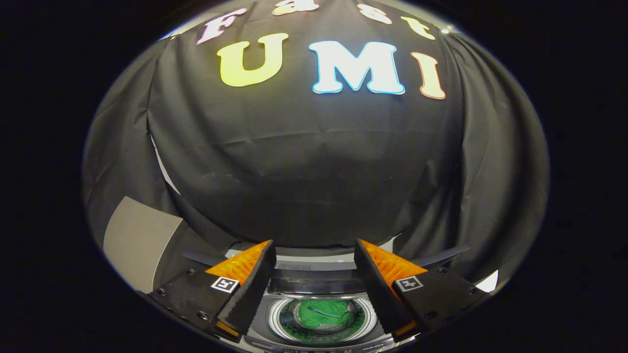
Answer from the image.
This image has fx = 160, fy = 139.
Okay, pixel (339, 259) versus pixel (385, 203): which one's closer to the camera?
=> pixel (385, 203)
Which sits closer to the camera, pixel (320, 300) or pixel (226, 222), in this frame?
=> pixel (320, 300)
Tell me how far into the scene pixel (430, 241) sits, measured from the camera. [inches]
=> 27.7 inches
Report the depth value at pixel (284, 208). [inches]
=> 32.6 inches
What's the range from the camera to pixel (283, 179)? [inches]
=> 28.7 inches
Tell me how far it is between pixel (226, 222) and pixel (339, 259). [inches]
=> 31.0 inches
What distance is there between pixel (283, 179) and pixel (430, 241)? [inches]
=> 35.5 inches
